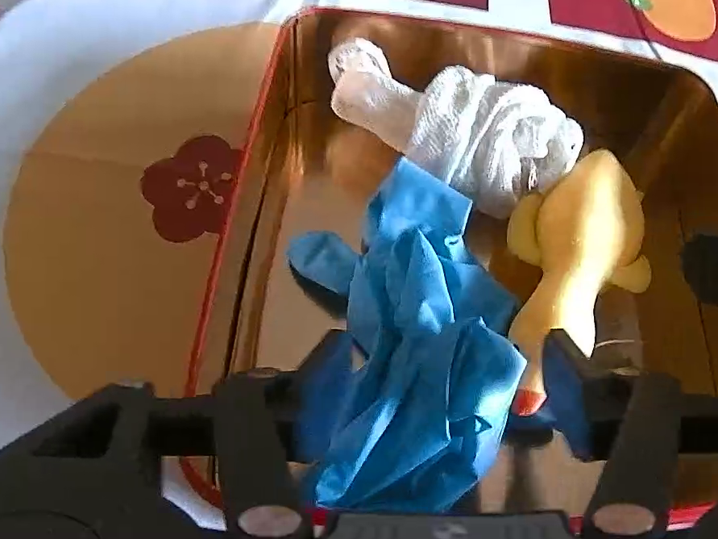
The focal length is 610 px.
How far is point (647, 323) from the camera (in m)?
0.223
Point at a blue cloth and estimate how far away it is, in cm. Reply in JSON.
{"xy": [420, 424], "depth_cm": 16.0}
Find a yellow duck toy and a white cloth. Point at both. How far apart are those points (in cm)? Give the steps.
Yellow duck toy: pixel (581, 231), depth ≈ 20.7 cm
White cloth: pixel (495, 139), depth ≈ 21.8 cm
Gap across the image ≈ 4.4 cm
Depth gap = 21.8 − 20.7 = 1.1 cm
Distance = √(gap across the image² + depth gap²) = √(4.4² + 1.1²) = 4.5 cm
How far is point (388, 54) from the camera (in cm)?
24.7
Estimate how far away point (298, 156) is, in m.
0.248
